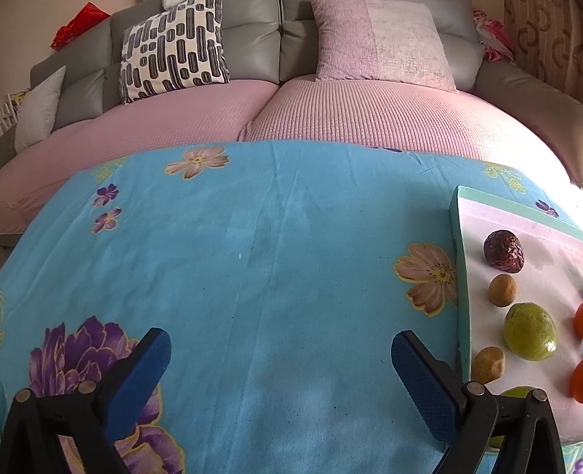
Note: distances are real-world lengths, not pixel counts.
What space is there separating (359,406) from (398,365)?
0.052 metres

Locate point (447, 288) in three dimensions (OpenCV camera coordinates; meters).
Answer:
(0.125, 0.039, 0.184)

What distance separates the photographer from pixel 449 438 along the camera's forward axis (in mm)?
52

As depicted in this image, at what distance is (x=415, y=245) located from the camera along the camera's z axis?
216mm

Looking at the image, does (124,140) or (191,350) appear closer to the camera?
(191,350)

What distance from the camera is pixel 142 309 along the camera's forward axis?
0.181 m

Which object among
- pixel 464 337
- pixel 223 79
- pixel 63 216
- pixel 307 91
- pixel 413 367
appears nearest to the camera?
pixel 413 367

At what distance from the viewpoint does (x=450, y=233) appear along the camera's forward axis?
0.224 m

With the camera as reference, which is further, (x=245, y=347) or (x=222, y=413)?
(x=245, y=347)

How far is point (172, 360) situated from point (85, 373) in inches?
3.09

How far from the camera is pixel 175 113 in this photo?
1.703 ft

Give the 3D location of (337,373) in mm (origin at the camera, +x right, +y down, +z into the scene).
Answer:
(29, 83, 146)

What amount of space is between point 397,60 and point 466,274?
2.162 ft

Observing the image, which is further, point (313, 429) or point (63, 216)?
point (63, 216)

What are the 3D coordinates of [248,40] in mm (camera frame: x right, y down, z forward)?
(-136, -676, 723)

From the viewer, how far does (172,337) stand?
16.5cm

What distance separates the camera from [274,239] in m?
0.229

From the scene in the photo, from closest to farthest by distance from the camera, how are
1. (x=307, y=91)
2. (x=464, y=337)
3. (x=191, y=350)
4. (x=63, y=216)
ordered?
(x=464, y=337), (x=191, y=350), (x=63, y=216), (x=307, y=91)

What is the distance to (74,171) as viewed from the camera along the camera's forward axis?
1.496 feet

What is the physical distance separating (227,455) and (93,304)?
0.171m

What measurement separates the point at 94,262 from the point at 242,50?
0.831m

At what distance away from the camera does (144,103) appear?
0.628 meters

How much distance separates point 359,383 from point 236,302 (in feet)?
0.337
